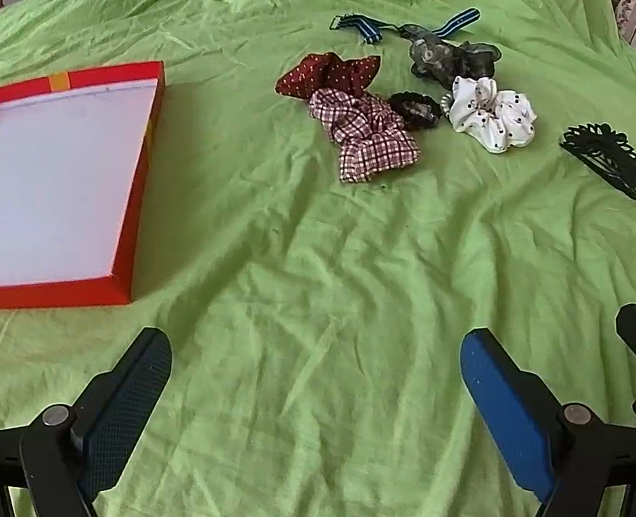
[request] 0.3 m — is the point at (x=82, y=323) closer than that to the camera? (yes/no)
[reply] Yes.
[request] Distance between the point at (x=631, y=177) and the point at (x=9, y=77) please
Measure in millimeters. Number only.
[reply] 728
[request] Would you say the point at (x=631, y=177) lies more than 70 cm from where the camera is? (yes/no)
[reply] No.
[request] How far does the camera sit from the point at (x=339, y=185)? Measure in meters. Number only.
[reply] 0.285
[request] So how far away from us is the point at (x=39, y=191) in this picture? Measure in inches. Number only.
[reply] 9.8
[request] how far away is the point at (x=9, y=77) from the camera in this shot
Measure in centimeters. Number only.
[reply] 34.5
